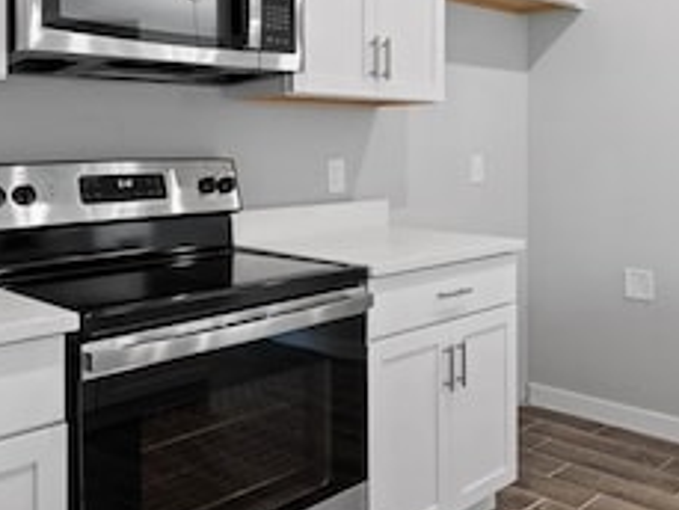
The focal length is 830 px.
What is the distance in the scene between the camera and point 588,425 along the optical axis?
3.76m

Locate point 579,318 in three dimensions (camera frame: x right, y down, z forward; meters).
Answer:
(1.12, 0.28, 3.81)

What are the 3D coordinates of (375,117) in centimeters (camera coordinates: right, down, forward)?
(15, -55, 316)

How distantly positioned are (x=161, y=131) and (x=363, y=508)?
1.21 m

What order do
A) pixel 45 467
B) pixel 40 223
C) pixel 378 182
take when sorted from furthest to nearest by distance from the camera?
pixel 378 182, pixel 40 223, pixel 45 467

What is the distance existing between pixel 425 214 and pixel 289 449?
1.50 m

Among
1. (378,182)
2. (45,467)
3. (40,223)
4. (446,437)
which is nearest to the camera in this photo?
(45,467)

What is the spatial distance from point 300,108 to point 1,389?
1556 mm

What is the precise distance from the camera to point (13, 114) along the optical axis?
2186mm

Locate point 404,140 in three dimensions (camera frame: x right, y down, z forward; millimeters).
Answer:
(272, -473, 3287)

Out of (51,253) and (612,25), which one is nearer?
(51,253)

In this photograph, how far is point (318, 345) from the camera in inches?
85.4

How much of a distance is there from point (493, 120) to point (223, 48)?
1807 millimetres

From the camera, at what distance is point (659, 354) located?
11.6 ft

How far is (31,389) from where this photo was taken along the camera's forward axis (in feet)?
5.42

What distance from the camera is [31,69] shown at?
2141 millimetres

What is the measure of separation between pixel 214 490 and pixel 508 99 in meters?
2.43

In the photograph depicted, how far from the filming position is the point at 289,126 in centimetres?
286

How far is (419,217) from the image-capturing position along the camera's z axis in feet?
11.1

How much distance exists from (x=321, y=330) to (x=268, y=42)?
32.3 inches

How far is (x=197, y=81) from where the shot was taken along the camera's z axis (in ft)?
8.27

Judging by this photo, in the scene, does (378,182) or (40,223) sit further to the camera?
(378,182)
